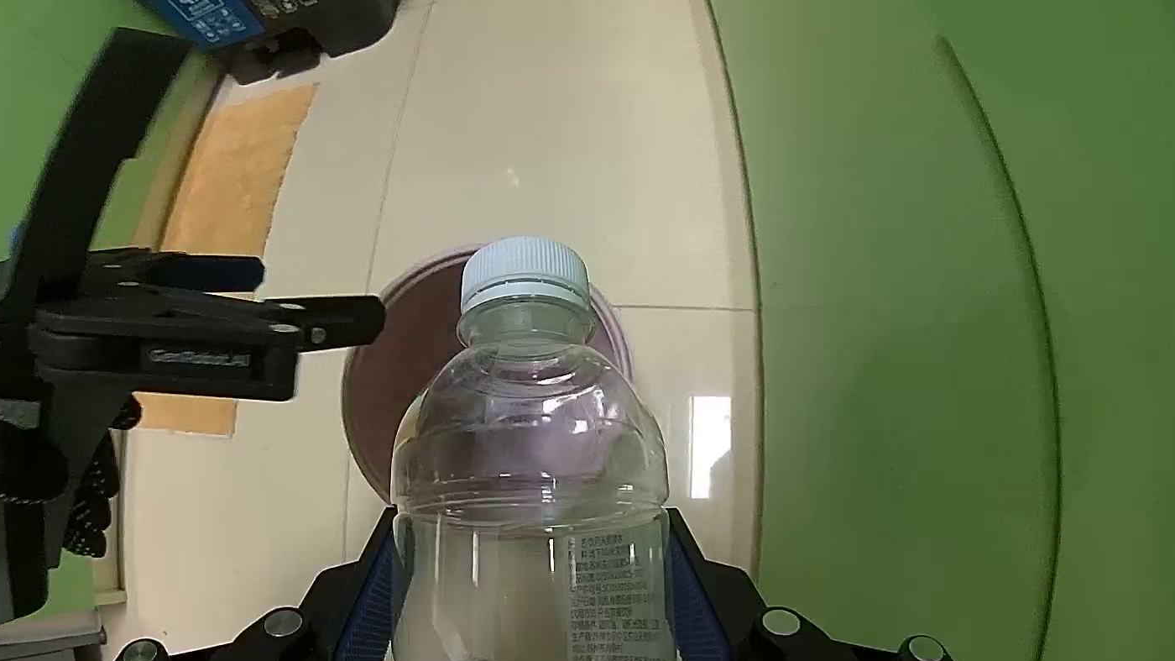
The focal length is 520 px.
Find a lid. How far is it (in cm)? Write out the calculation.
Pixel: (516, 266)
Edges: (463, 275), (586, 270)
Size in pixels = √((586 - 463)² + (275 - 270)²) = 123 px
Actual size ≈ 2.9 cm
Distance from the camera = focal length · actual size / size in pixels = 520 · 2.9 / 123 = 12.3 cm
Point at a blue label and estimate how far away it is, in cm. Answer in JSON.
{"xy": [213, 20], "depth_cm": 56.9}
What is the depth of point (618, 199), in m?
0.578
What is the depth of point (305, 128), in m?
0.691
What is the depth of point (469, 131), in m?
0.630
